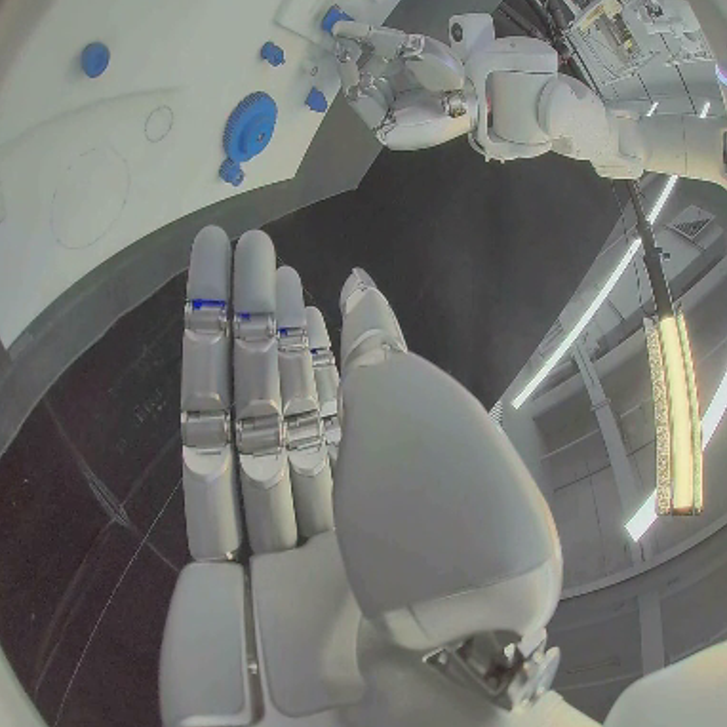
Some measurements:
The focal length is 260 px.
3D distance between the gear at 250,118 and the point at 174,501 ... 72.8 cm
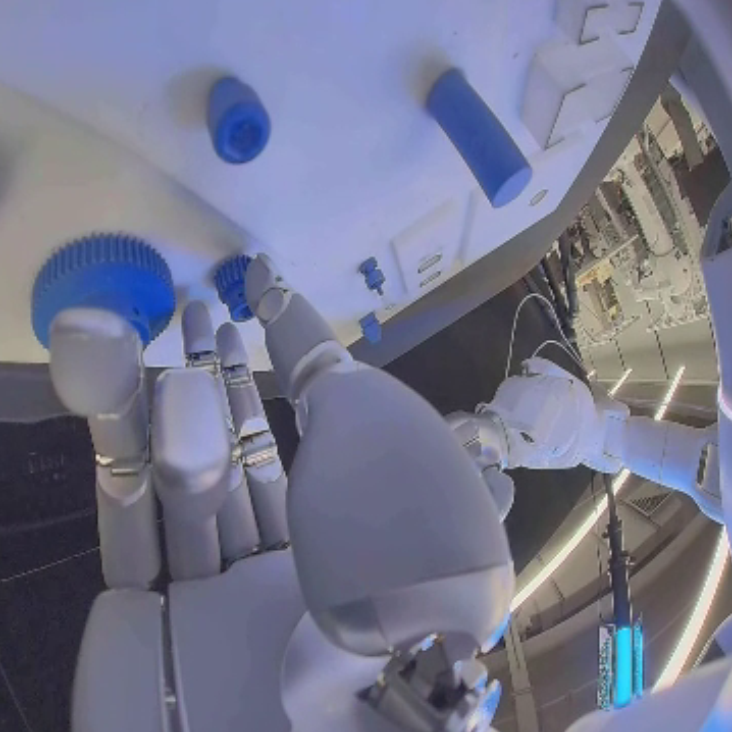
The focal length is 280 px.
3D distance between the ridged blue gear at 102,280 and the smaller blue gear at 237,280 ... 5.9 cm
